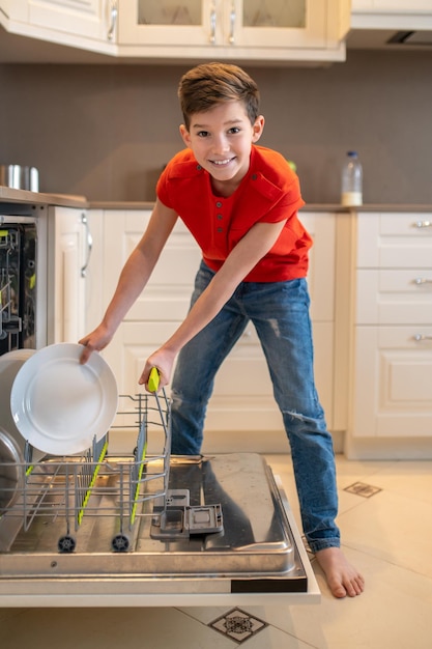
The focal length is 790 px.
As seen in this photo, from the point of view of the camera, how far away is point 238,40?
8.63 ft

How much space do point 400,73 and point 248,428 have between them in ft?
4.81

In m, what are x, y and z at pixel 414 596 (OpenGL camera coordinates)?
(0.39, -0.53, -1.55)

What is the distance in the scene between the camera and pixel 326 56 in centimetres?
266

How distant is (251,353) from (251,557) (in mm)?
1352

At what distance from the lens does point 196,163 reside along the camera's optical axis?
1.55 meters

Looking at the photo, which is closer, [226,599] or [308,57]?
[226,599]

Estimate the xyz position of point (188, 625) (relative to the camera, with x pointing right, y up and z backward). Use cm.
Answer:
(-5, -54, -141)

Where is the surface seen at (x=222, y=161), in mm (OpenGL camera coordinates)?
(11, 287, -1393)

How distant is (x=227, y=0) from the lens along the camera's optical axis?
262 cm

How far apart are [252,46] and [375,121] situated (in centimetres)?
61

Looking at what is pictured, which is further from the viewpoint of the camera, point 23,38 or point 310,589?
point 23,38

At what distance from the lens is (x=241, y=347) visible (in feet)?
8.11

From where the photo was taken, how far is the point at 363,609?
1496 mm

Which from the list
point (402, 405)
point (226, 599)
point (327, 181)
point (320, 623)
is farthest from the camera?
point (327, 181)

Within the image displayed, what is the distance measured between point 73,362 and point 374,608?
28.9 inches

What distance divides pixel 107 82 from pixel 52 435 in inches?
73.9

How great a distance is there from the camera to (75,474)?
115cm

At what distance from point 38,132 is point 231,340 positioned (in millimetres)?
1551

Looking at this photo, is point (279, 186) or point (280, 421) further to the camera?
point (280, 421)

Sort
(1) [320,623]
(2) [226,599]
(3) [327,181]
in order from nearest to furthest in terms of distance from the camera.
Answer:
1. (2) [226,599]
2. (1) [320,623]
3. (3) [327,181]

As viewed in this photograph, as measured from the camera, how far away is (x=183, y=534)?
4.02 feet

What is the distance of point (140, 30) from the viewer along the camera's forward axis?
2646 mm
